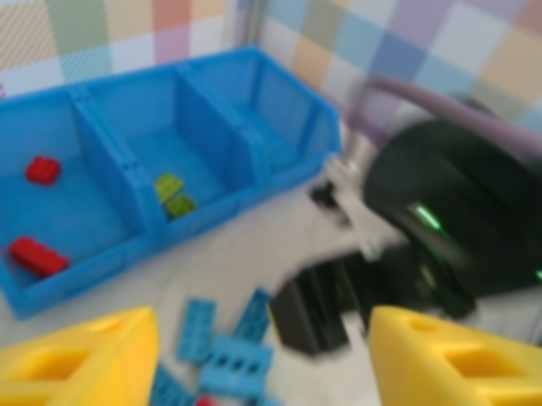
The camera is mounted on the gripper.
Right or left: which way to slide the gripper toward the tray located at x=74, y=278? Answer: left
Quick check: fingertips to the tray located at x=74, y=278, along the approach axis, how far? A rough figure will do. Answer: approx. 0.23 metres
